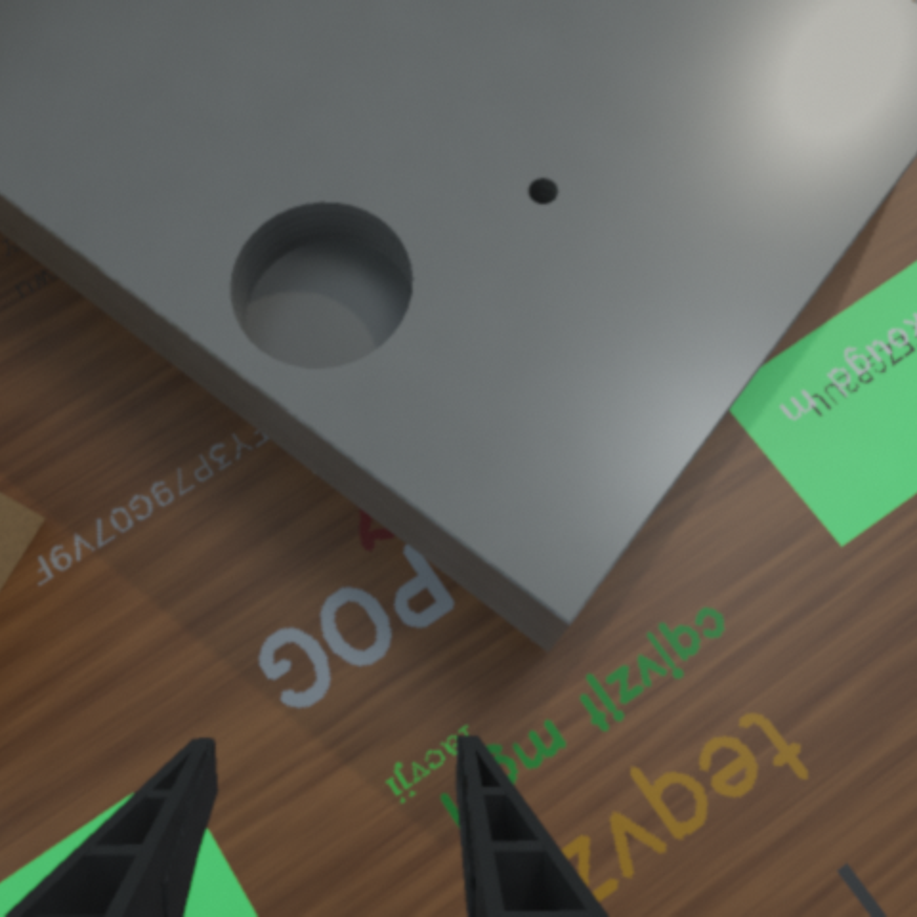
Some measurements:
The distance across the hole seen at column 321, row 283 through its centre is 0.037 meters.
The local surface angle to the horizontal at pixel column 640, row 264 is 0°.
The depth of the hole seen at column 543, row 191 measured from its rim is 0.009 meters.
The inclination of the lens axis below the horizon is 73°.
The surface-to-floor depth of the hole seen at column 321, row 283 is 0.016 meters.
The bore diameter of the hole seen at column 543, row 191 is 0.006 meters.
